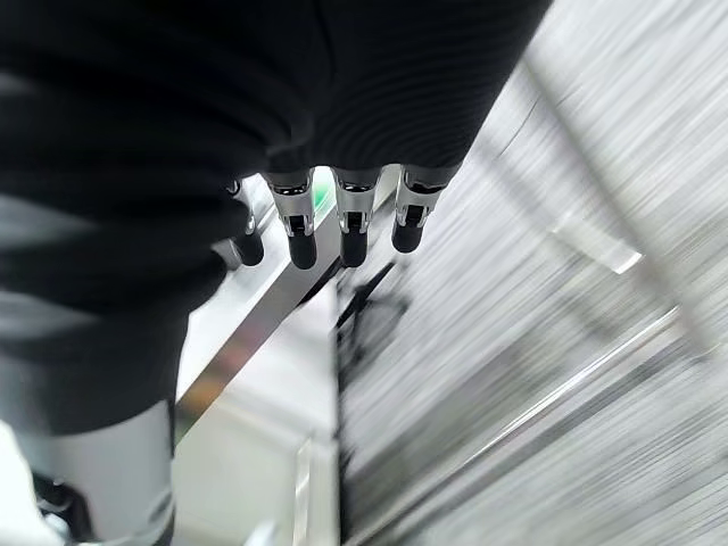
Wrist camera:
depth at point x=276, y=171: 4in
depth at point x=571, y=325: 36in
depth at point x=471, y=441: 38in
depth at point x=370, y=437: 51in
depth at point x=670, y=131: 36in
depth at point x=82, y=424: 2in
